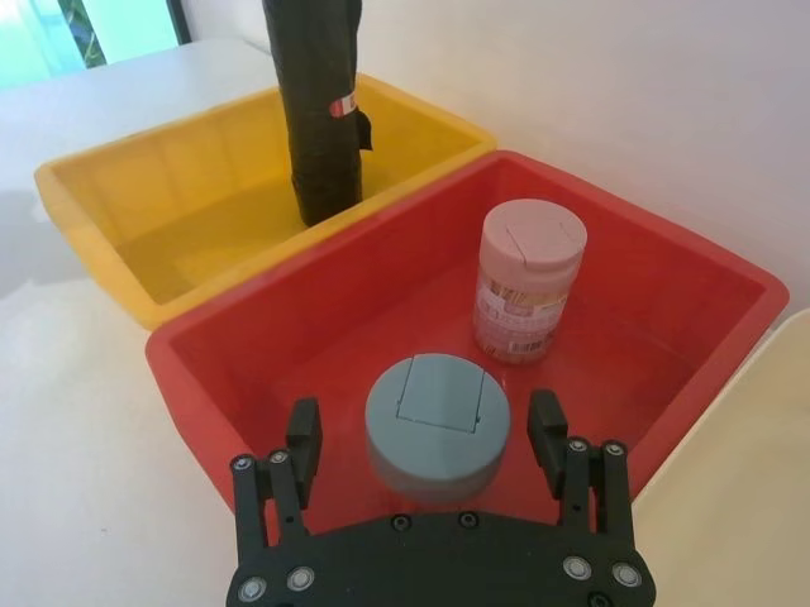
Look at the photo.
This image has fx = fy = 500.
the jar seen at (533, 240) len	9 centimeters
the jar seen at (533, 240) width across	4 centimeters
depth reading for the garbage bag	26 centimeters
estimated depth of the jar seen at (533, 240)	23 centimeters
